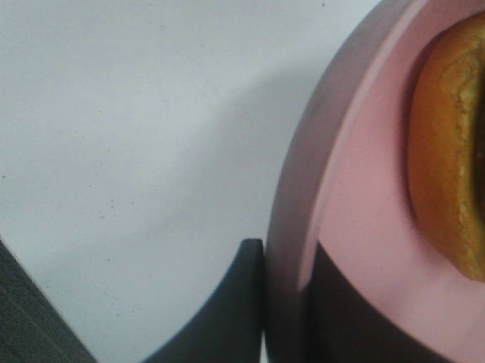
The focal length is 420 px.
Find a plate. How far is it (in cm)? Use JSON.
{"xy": [363, 180], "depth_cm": 14.2}
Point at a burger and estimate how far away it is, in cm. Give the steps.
Pixel: (452, 148)
Endpoints: (473, 16), (473, 279)
Apparent size = 279 − 16 = 263 px
Real size ≈ 8.9 cm
Distance from the camera = focal length × real size ÷ apparent size = 420 × 8.9 ÷ 263 = 14.2 cm
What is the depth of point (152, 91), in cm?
21.5
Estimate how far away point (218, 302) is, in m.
0.08
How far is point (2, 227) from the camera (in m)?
0.19
